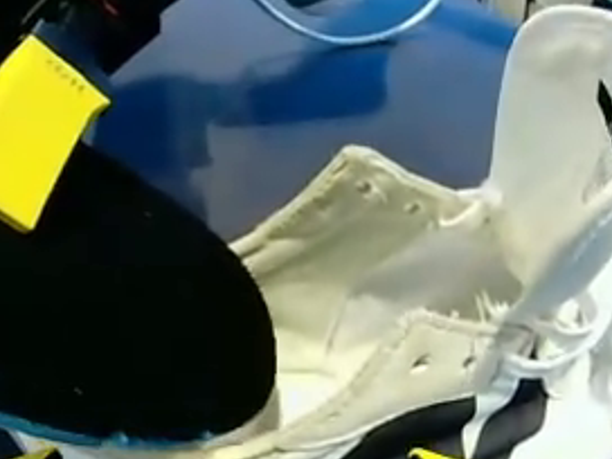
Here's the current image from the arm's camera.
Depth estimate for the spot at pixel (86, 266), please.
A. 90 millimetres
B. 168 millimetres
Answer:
A
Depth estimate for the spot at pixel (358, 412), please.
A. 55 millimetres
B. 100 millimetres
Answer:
B
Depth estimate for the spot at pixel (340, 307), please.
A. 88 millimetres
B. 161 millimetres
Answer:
B
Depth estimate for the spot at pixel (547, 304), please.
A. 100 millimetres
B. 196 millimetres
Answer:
A
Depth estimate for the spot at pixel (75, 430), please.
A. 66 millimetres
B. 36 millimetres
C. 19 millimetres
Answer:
A
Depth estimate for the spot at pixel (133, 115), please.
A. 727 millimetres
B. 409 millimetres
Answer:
B
